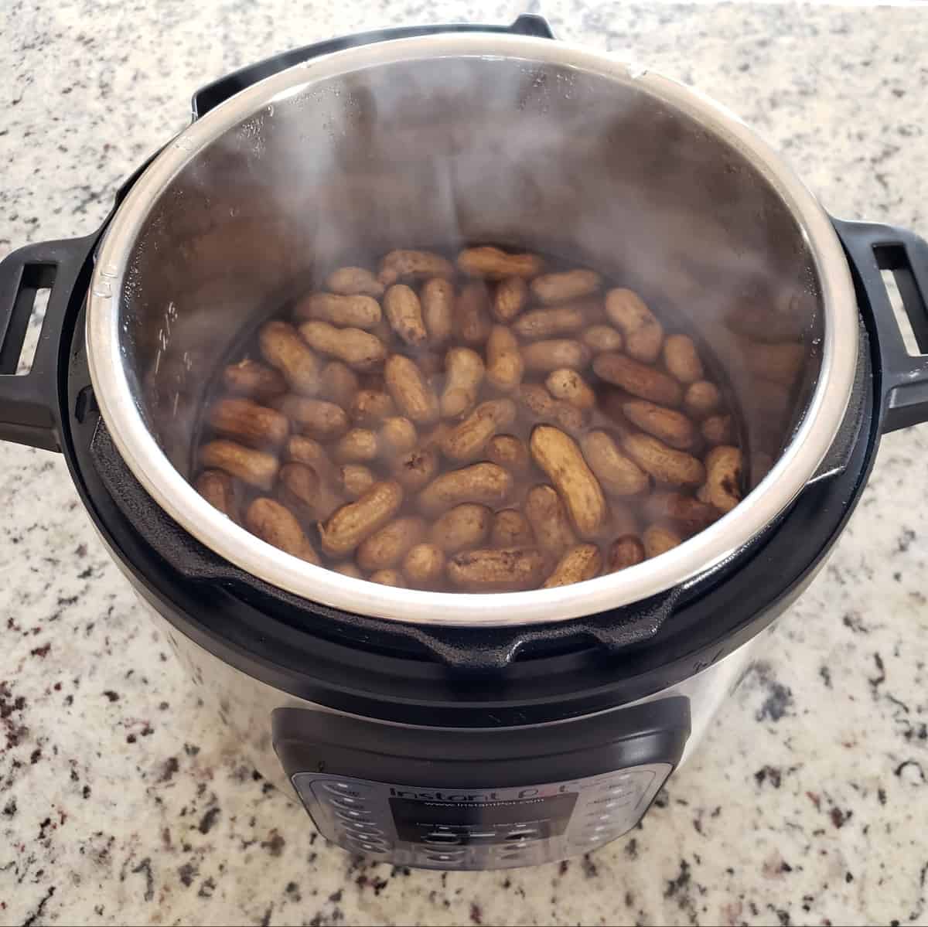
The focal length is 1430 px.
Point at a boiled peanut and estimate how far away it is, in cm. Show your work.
Position in the image: (570, 478)
Endpoints: (540, 425), (599, 531)
Size in the image = √((599 − 540)² + (531 − 425)²) = 121 px
Real size ≈ 4.3 cm
Distance from the camera = focal length × real size ÷ size in the image = 1430 × 4.3 ÷ 121 = 50.8 cm
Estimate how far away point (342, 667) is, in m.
0.388
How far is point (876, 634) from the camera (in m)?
0.536
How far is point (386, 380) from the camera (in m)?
0.549
